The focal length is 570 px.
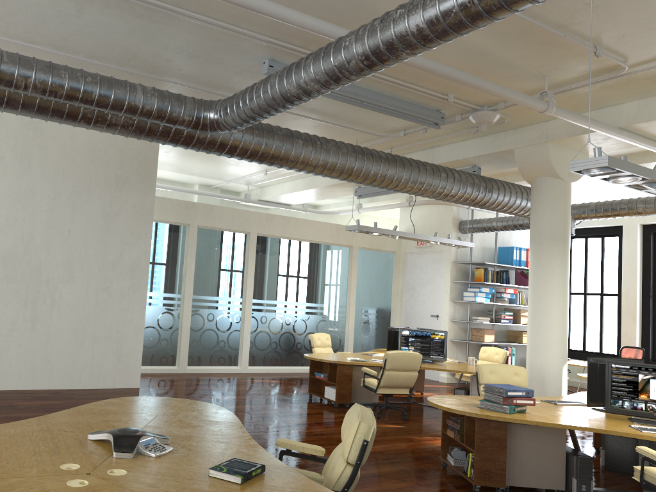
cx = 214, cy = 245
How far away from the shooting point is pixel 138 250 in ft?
31.3

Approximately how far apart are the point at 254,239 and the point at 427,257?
4534 millimetres

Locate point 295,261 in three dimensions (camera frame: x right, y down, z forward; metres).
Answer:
(1.86, 0.36, 13.03)

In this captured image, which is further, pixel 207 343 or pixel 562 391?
pixel 207 343

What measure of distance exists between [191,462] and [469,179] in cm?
721

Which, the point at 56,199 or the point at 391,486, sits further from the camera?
the point at 56,199

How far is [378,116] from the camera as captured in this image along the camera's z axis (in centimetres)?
841

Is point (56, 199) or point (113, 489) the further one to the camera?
point (56, 199)

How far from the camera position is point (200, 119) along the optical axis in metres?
5.95

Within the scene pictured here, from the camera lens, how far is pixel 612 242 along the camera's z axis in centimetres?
1856

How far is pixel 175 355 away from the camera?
11525 mm

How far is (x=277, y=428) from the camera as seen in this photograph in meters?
7.24

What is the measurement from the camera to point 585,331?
14.2 m

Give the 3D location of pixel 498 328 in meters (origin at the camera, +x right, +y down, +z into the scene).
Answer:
(6.92, 2.02, 13.86)

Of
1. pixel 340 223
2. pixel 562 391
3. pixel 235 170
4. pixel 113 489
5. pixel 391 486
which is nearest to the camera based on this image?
pixel 113 489

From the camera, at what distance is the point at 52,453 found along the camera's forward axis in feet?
10.2

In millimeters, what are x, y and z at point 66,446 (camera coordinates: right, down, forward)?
(-844, 1144, 3247)

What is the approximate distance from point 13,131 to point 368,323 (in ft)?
31.0

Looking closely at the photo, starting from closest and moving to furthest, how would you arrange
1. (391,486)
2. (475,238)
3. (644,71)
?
1. (391,486)
2. (644,71)
3. (475,238)

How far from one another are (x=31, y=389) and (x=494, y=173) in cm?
951

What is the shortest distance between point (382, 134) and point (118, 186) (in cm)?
441

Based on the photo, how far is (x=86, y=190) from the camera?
9143 mm

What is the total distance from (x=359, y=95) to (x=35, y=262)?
529cm
